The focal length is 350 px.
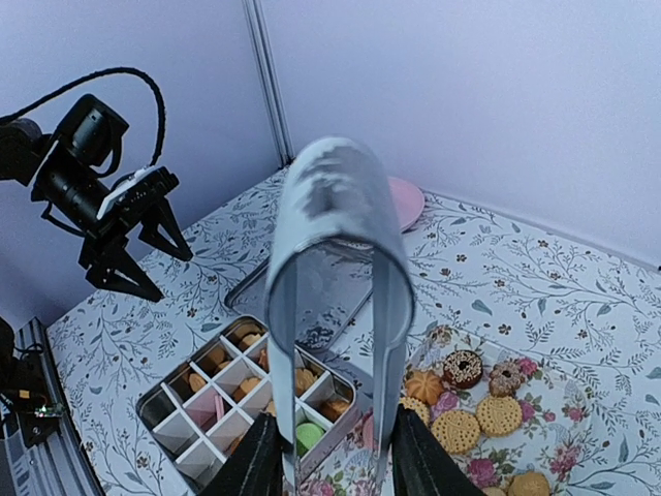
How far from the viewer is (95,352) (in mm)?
452

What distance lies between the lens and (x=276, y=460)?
0.079 meters

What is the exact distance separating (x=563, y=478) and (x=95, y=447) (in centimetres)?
52.0

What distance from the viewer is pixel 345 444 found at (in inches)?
12.01

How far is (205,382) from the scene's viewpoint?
34.9 cm

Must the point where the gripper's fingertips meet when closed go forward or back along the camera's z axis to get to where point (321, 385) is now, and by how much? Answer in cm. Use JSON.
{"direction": "forward", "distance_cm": 23.1}

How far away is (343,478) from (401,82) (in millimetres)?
608

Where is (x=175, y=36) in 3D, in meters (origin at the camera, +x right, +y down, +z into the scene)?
(-0.323, -0.430, 0.588)

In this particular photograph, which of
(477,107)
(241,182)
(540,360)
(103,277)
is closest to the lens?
(103,277)

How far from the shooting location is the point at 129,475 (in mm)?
296

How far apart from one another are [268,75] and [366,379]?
718 millimetres

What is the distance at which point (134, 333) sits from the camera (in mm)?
479

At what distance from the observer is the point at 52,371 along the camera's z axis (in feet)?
1.389

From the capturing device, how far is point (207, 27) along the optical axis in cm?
63.1

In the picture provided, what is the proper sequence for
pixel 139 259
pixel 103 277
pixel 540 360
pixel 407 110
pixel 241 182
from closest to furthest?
pixel 103 277
pixel 540 360
pixel 407 110
pixel 139 259
pixel 241 182

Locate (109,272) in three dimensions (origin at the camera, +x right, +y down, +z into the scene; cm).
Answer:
(-23.1, 2.8, 31.7)

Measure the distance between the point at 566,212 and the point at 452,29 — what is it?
351 mm

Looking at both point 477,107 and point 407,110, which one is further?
point 407,110

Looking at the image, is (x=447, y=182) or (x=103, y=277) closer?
(x=103, y=277)

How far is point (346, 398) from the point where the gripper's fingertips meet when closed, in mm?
265

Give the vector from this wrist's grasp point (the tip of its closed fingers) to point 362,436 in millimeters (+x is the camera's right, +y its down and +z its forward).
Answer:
(29, 137, 221)

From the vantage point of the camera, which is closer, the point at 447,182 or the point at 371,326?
the point at 371,326

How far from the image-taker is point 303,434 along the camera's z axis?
304 mm

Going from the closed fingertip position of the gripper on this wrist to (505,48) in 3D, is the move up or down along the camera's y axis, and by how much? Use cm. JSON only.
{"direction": "up", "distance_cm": 34.8}

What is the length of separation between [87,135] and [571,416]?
592mm

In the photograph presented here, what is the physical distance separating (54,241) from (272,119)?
0.589 m

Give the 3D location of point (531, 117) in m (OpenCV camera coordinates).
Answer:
(0.309, -0.199, 0.461)
